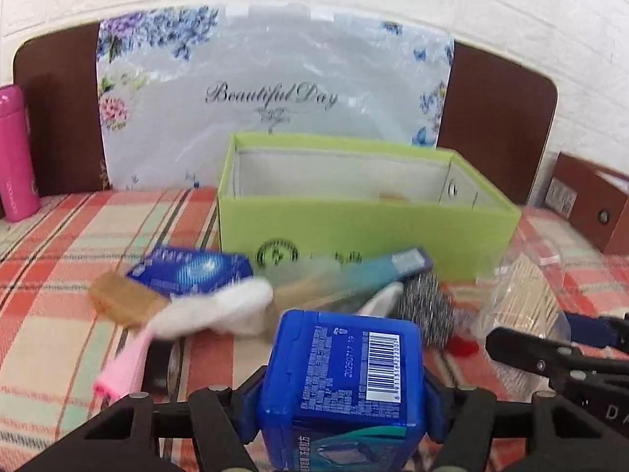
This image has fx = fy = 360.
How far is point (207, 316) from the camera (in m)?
0.199
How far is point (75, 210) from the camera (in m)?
0.377
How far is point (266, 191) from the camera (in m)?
0.413
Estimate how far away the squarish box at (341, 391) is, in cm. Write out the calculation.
Real size: about 5.1 cm
Opposite edges: (260, 390), (423, 393)
Apparent size = sqrt((423 - 260)^2 + (393 - 390)^2) = 163 px
Distance = focal length * real size / apparent size = 360 * 5.1 / 163 = 11.3 cm
